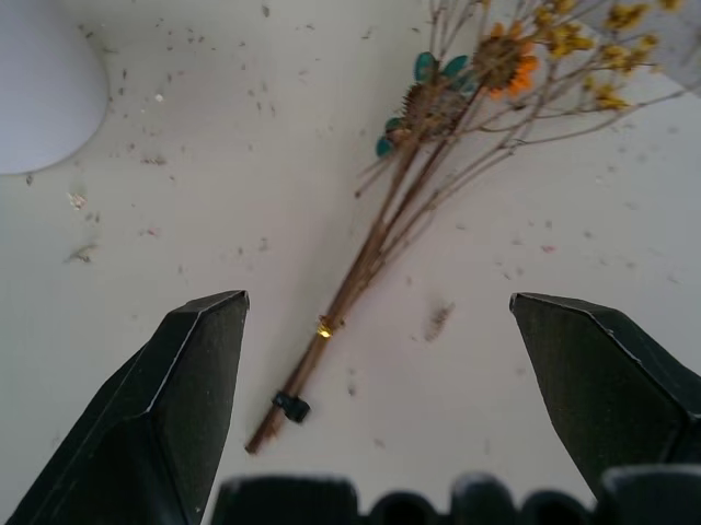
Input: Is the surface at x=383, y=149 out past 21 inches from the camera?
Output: no
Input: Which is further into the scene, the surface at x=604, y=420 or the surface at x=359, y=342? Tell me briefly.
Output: The surface at x=359, y=342 is farther.
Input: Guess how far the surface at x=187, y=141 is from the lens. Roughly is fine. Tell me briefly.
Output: 8 inches, roughly.
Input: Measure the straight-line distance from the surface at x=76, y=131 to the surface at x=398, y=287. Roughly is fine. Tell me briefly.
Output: 6 inches
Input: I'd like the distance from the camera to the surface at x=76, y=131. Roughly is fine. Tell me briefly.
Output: Maybe 8 inches.
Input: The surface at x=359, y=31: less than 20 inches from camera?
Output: yes
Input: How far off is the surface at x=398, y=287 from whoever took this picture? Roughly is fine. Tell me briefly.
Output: The surface at x=398, y=287 sits about 8 inches away.
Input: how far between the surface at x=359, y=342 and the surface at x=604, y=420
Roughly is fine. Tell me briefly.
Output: About 5 inches apart.
